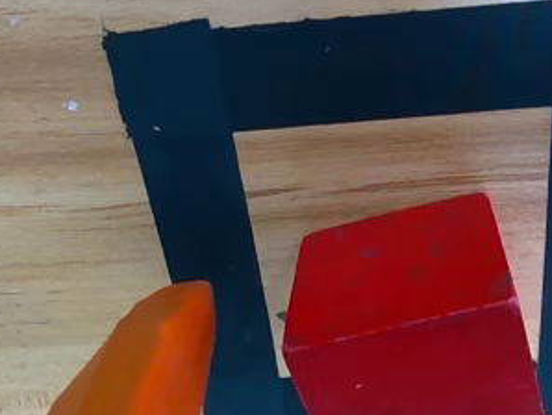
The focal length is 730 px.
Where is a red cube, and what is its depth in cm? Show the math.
Position in the image: (406, 339)
Edge pixels: (295, 382), (523, 327)
Size in pixels = sqrt((523 - 295)^2 + (382 - 327)^2) = 235 px
True size: about 3.8 cm
Distance = focal length * true size / size in pixels = 730 * 3.8 / 235 = 11.8 cm
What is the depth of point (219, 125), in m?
0.142
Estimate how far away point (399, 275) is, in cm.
12.8
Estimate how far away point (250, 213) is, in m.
0.152
